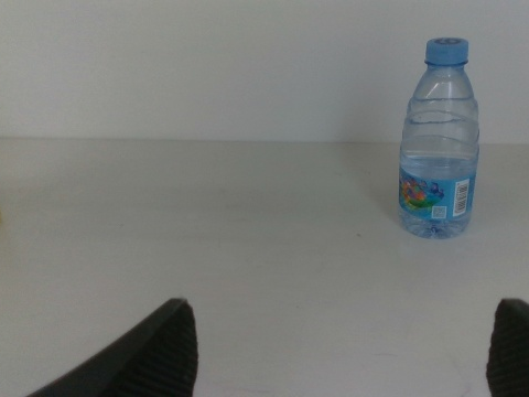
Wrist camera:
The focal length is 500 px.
<question>After flipping this image so left swaps with right, is the blue cap at (446, 49) on the left or right?</question>
<answer>left</answer>
<question>To centre the blue cap at (446, 49) in the next shot, should the wrist yaw right or left?</question>
<answer>right</answer>
